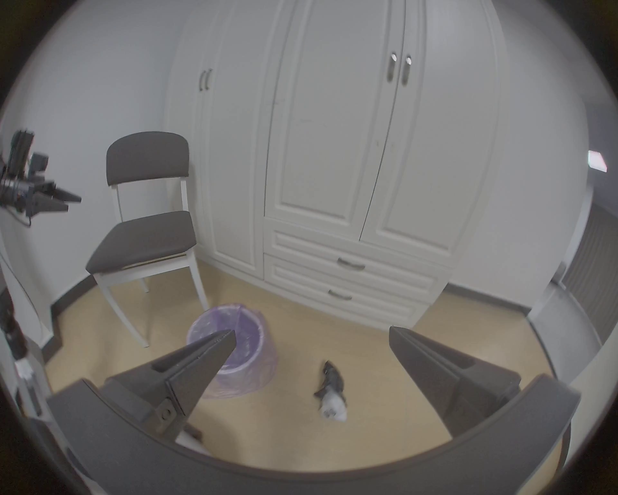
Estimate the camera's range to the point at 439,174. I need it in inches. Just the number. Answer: 16.1
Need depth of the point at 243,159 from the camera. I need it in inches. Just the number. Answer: 23.7
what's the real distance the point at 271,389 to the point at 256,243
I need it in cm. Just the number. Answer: 61.6
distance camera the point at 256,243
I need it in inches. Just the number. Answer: 30.3
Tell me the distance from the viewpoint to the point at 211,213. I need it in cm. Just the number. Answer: 79.2
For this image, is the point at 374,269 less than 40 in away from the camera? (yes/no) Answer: yes
